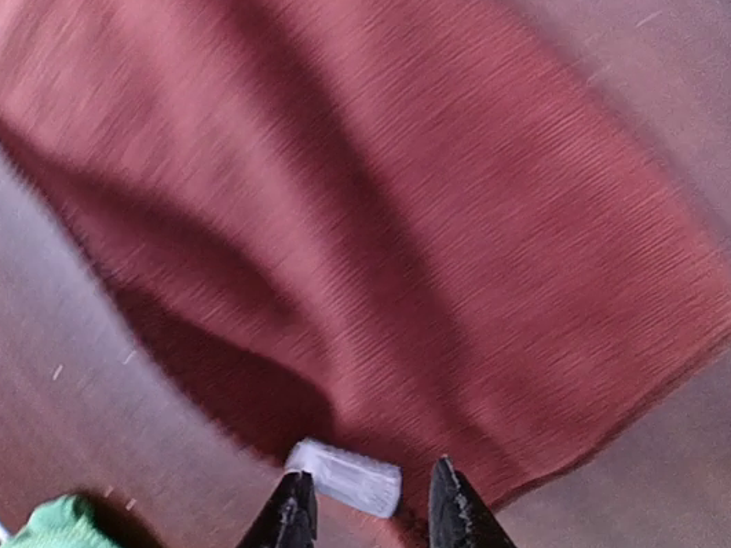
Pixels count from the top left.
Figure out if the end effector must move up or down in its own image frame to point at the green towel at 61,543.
down

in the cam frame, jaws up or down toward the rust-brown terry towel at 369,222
up

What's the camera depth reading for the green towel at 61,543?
about 13.4 cm

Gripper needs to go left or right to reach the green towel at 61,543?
left

